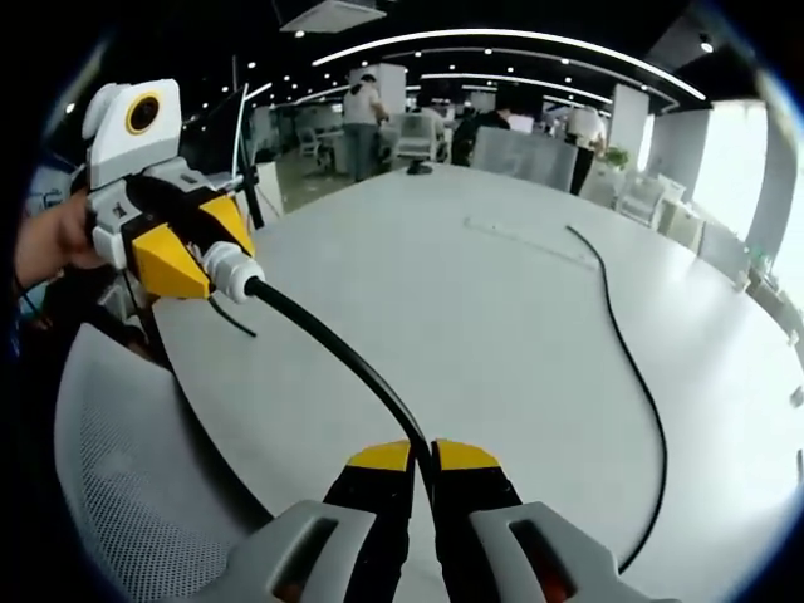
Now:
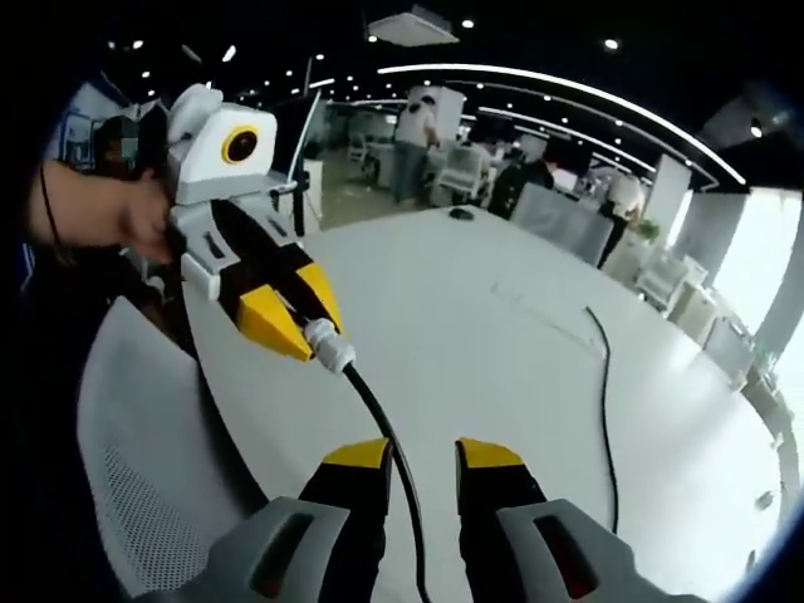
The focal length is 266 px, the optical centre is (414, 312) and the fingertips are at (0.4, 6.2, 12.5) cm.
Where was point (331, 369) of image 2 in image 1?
[230, 296]
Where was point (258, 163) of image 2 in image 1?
[164, 128]
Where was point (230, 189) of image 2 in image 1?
[141, 160]
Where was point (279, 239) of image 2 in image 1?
[187, 186]
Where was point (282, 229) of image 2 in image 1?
[193, 179]
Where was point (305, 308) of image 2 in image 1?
[207, 239]
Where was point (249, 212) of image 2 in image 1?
[161, 177]
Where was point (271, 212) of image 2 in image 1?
[186, 172]
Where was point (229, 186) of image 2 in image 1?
[139, 158]
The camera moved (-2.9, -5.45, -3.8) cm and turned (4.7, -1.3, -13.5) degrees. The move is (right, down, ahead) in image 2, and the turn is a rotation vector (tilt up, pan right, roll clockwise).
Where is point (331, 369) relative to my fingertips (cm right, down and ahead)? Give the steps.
In image 1: (230, 296)
Lens distortion: too large to triangulate
Depth by eye ≈ 13.2 cm
Right of the camera ≈ -4.3 cm
Down from the camera ≈ 3.0 cm
From the fingertips = (right, down, depth) - fingertips = (-4.3, 3.0, 13.2) - (0.4, 6.2, 12.5) = (-4.7, -3.2, 0.7) cm
Between the fingers? no
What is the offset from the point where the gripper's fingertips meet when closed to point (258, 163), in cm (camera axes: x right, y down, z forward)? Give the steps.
In image 1: (164, 128)
Lens distortion: too large to triangulate
Depth by eye ≈ 13.9 cm
Right of the camera ≈ -10.8 cm
Down from the camera ≈ -10.3 cm
From the fingertips = (right, down, depth) - fingertips = (-10.8, -10.3, 13.9) - (0.4, 6.2, 12.5) = (-11.2, -16.5, 1.4) cm
Between the fingers? no
